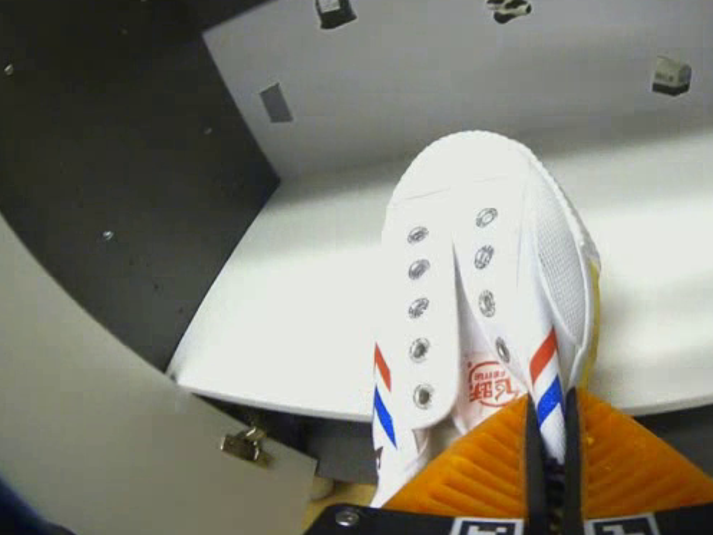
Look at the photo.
Question: What is the distance between the camera and the point at (570, 105)? Answer in a sentence.
Answer: Its depth is about 360 millimeters.

Question: How far back from the lens is the shoe at pixel (487, 258)? Tell me briefly.
Answer: Roughly 151 millimeters.

Question: For this image, determine the depth of the point at (322, 124). Tell me briefly.
Answer: Maybe 462 millimeters.

Question: Can you estimate how far the point at (171, 78) is from the shoe at pixel (487, 258)? Answer in a sentence.
Answer: That's roughly 364 millimeters.

Question: What's the camera depth reading for the point at (171, 78)? Answer in a sentence.
Answer: It's roughly 370 millimeters from the lens.

Question: Can you tell me whether the point at (419, 257) or the point at (270, 329) is closer to the camera? Answer in a sentence.
Answer: The nearer one is the point at (419, 257).

